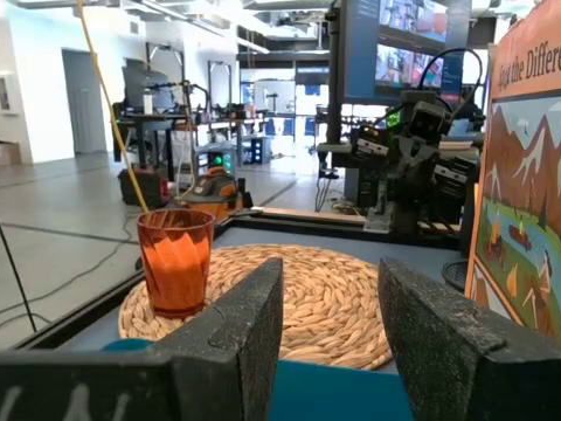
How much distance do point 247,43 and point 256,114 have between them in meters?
0.880

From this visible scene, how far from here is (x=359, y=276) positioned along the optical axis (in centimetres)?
55.8

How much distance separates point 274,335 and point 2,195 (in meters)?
5.173

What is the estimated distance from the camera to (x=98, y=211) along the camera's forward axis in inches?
148.10

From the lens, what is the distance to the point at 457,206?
0.733 m

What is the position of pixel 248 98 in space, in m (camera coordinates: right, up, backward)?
(-0.385, 1.356, -4.632)

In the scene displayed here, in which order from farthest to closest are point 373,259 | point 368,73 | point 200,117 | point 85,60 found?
point 85,60 → point 200,117 → point 368,73 → point 373,259

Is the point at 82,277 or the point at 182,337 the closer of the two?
the point at 182,337

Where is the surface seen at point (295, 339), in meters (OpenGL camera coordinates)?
(0.016, -0.139, -0.405)

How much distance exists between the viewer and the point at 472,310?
71 mm

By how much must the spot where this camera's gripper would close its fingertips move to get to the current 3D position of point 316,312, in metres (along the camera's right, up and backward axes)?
(0.028, -0.105, -0.351)

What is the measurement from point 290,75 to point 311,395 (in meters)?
4.694

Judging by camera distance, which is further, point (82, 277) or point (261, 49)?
point (261, 49)

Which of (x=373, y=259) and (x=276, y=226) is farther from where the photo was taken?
(x=276, y=226)

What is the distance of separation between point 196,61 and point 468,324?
5368mm

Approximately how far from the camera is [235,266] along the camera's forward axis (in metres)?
0.594

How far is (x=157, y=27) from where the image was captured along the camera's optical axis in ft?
15.835

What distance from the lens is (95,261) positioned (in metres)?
2.599

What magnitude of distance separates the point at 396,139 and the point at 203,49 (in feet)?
16.152

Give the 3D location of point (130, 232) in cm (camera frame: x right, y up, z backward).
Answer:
(-123.2, -17.9, -316.6)

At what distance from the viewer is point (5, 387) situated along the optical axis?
37 mm

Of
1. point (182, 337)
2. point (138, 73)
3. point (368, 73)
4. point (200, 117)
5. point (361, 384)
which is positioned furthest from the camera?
point (200, 117)

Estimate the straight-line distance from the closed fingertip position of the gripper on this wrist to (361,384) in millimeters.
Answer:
191

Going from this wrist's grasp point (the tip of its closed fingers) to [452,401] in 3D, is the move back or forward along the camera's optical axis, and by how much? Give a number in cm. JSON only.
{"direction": "back", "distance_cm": 4.4}

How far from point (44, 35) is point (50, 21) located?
204mm

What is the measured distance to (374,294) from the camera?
0.505m

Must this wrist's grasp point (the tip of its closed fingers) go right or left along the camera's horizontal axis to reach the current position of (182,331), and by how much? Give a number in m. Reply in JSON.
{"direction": "left", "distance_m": 0.032}
